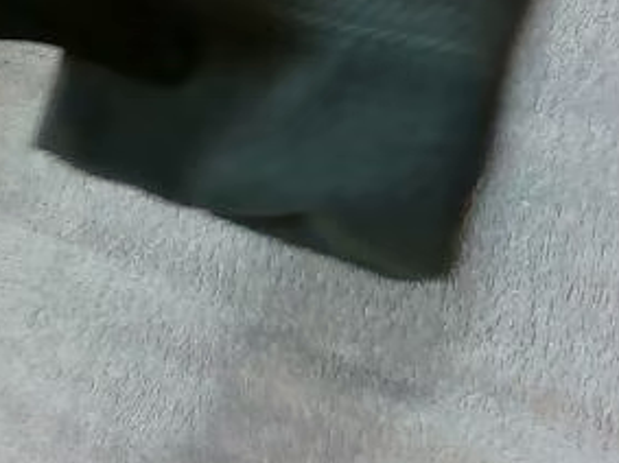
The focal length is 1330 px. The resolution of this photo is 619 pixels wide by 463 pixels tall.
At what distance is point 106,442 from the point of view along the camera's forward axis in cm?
52.2

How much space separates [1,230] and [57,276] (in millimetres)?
48

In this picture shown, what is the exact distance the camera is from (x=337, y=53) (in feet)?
1.589

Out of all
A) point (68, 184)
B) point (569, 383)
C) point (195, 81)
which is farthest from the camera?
point (68, 184)

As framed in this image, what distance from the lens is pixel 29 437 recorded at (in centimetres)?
54.5

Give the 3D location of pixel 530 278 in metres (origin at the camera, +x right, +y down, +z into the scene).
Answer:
(0.074, 0.016, 0.448)

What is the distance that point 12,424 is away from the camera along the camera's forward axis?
1.814 feet

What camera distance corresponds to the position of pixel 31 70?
2.054ft

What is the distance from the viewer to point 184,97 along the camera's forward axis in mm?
494

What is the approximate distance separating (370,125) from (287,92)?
3.4 cm

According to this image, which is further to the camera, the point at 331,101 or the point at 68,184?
the point at 68,184

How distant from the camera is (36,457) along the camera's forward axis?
54.0 centimetres

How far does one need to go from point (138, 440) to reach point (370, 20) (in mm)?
183

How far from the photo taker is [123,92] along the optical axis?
498mm

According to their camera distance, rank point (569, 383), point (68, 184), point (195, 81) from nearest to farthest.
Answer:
point (569, 383), point (195, 81), point (68, 184)

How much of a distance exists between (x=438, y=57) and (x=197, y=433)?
166mm

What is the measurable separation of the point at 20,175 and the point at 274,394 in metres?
0.186

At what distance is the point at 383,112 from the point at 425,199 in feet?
0.118

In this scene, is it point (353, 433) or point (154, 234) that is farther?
point (154, 234)

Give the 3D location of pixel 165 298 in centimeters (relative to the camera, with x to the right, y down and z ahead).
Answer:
(-5.8, 2.7, 53.2)

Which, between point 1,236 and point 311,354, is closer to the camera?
point 311,354

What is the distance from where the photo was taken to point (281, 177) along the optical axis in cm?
47.8

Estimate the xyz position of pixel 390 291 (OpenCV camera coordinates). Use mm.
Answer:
(29, 22, 476)
